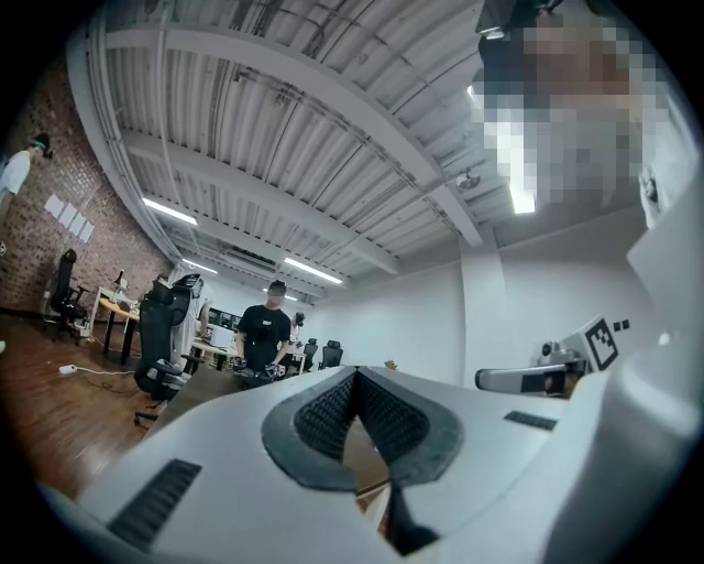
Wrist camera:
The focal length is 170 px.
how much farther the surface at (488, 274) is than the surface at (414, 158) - 60 cm
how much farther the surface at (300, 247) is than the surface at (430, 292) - 85 cm
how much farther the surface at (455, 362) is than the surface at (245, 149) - 46 cm
